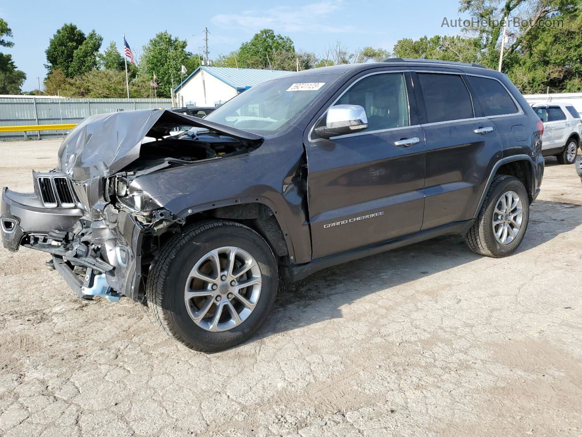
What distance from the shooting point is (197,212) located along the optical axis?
2966mm

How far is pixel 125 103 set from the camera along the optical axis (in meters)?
33.1

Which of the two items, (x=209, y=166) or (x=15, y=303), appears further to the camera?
(x=15, y=303)

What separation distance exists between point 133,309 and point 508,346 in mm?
2893

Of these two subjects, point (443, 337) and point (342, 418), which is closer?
point (342, 418)

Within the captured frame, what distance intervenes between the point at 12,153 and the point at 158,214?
731 inches

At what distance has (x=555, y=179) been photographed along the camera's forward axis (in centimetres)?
1065

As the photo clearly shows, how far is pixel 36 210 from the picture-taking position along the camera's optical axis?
12.3 feet

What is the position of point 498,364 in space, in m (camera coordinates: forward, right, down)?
(3.02, 1.32, 0.93)

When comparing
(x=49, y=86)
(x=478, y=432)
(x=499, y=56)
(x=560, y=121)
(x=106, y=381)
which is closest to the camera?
(x=478, y=432)

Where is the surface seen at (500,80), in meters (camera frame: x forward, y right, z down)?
(5.10, 2.27, -1.49)

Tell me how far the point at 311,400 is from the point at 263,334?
85 centimetres

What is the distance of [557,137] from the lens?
12.9m

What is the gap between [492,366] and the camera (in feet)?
9.87

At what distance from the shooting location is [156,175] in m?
2.97

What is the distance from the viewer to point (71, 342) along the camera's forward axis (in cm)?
341

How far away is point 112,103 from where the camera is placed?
32478 millimetres

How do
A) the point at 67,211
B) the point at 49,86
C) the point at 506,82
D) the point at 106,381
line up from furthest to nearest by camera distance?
the point at 49,86, the point at 506,82, the point at 67,211, the point at 106,381

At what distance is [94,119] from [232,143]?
142 cm

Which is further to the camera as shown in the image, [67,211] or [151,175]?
[67,211]

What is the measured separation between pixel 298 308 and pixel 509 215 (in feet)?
8.61

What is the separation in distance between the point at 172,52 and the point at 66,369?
2573 inches

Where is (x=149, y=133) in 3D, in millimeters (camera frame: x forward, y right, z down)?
(3584, -1077, -645)
